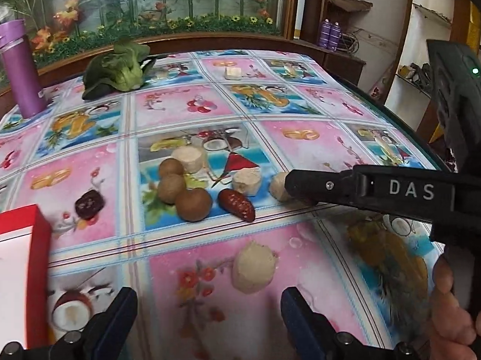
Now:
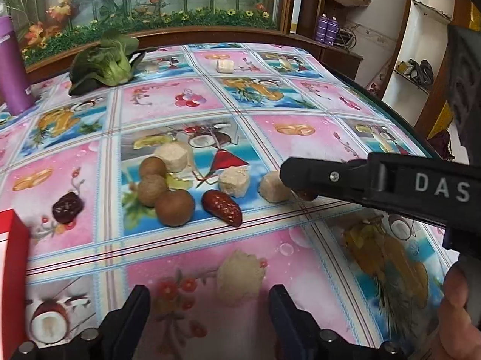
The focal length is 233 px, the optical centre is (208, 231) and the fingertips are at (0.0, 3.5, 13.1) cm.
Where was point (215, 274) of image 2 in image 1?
[231, 264]
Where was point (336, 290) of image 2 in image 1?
[342, 280]
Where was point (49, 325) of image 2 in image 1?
[72, 313]
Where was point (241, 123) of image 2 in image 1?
[251, 128]
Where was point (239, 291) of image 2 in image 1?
[254, 279]
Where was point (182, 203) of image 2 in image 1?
[200, 200]
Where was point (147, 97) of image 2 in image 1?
[160, 103]
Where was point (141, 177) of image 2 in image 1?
[161, 177]
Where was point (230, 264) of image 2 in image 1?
[245, 256]
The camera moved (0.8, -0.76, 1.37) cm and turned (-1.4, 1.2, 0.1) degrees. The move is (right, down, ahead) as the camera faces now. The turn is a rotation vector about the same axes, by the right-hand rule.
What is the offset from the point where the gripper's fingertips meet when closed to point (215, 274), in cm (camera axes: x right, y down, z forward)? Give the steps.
Match in image 1: (231, 264)
Lens distortion: small
Without the rotation = (231, 264) rotated by (1.4, -1.2, -0.1) degrees = (226, 258)
Shift in y = 258 − 274 = -16 px
Pixels from centre = 258 − 231 = 27 px
Depth = (focal length × move down − pixels from centre × move ahead) / shift = (233 × (-0.76) − 27 × 1.37) / (-16) = (-177.08 − 36.99) / (-16) = -214.07 / (-16) = 13.4 cm
Right of the camera = (x − centre x) × depth / focal length = (215 − 208) × 13.4 / 233 = 0.4 cm
Down from the camera = (y − centre y) × depth / focal length = (274 − 231) × 13.4 / 233 = 2.5 cm
Offset = (right, down, depth) − fingertips = (0.4, 2.5, 13.4) − (0.0, 3.5, 13.1) = (0.4, -1.0, 0.3) cm
Between the fingers? maybe
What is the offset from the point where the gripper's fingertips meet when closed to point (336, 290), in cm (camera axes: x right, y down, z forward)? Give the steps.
Match in image 1: (342, 280)
Lens distortion: large, but it has little effect on this depth
Without the rotation = (342, 280) rotated by (1.4, -1.2, -0.1) degrees = (335, 273)
Shift in y = 273 − 290 = -17 px
Pixels from centre = 273 − 231 = 42 px
Depth = (focal length × move down − pixels from centre × move ahead) / shift = (233 × (-0.76) − 42 × 1.37) / (-17) = (-177.08 − 57.54) / (-17) = -234.62 / (-17) = 13.8 cm
Right of the camera ≈ 8.8 cm
Down from the camera ≈ 4.1 cm
Offset = (right, down, depth) − fingertips = (8.8, 4.1, 13.8) − (0.0, 3.5, 13.1) = (8.8, 0.6, 0.7) cm
Between the fingers? no
